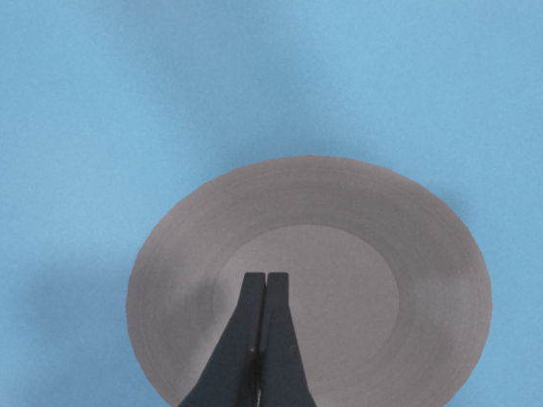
**Of the spot at pixel 8,13 and the spot at pixel 489,263, which has the smaller depth?**
The spot at pixel 8,13 is nearer the lens.

**Please give distance of the plate at 350,286 from the spot at pixel 242,141. I need it in inches.**
Close to 4 in.

**Say how far the spot at pixel 226,266 is from the spot at pixel 8,13. I need it in inches.**
They're about 6 in apart.

